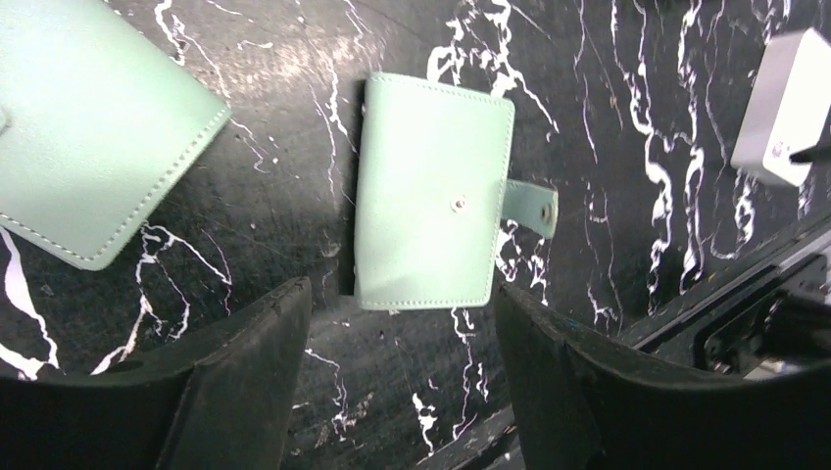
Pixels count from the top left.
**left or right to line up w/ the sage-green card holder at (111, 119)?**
Left.

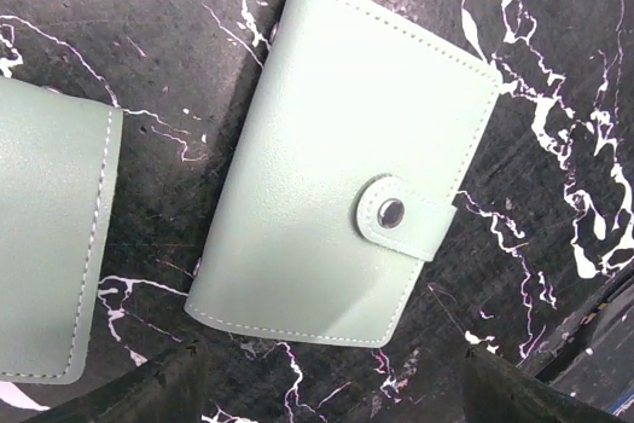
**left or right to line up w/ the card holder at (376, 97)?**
Right.

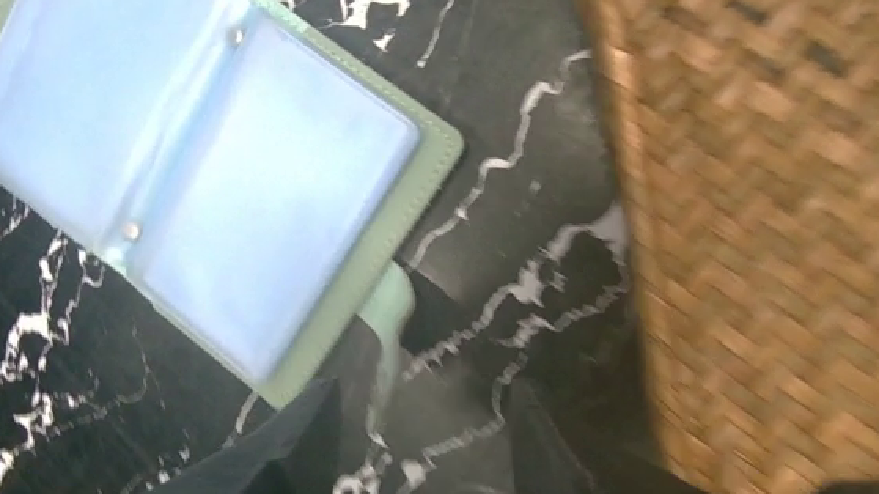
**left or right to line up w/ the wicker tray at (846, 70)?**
Right.

